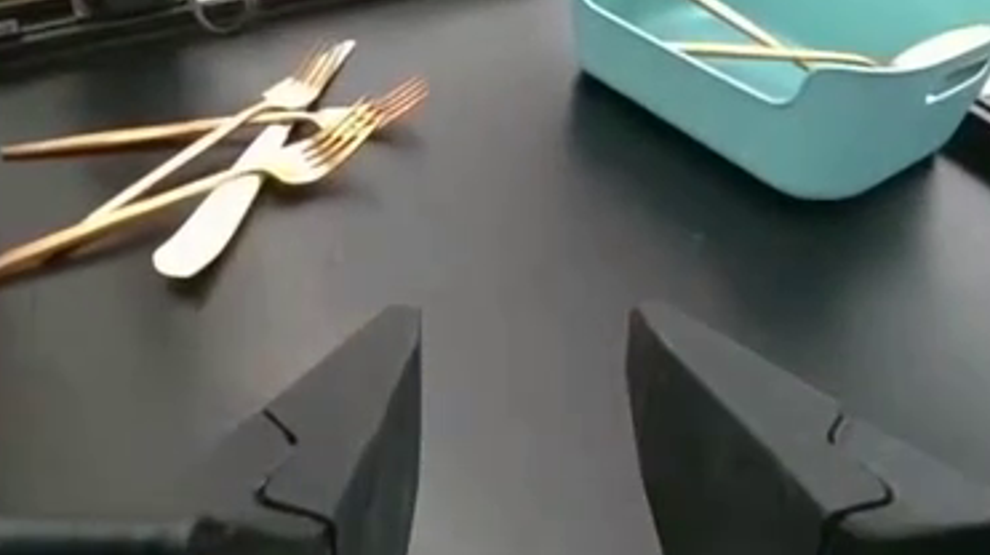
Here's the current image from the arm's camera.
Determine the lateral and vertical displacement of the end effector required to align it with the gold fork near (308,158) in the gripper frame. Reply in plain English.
Move 7.7 cm left and 7.5 cm down.

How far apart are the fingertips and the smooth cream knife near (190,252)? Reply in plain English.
I'd put it at 28.3 cm.

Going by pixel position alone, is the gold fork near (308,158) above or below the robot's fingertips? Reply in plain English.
The gold fork near (308,158) appears above the robot's fingertips in the photo.

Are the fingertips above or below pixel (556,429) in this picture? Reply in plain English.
In the picture, the fingertips are above pixel (556,429).

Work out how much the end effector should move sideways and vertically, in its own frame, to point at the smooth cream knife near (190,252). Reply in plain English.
Shift 11.8 cm left and 9.6 cm down.

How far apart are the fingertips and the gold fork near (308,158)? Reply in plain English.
I'd put it at 32.2 cm.

